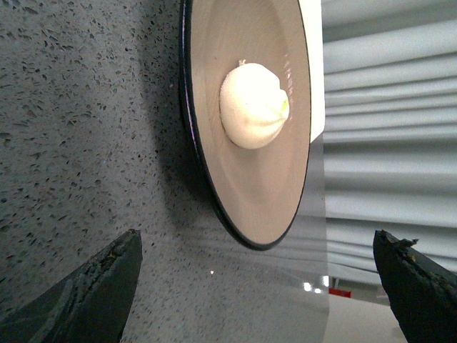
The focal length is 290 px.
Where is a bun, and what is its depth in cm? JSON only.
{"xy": [252, 104], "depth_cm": 17.4}
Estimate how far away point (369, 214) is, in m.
0.646
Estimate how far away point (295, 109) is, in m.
0.289
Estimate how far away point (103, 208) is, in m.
0.136
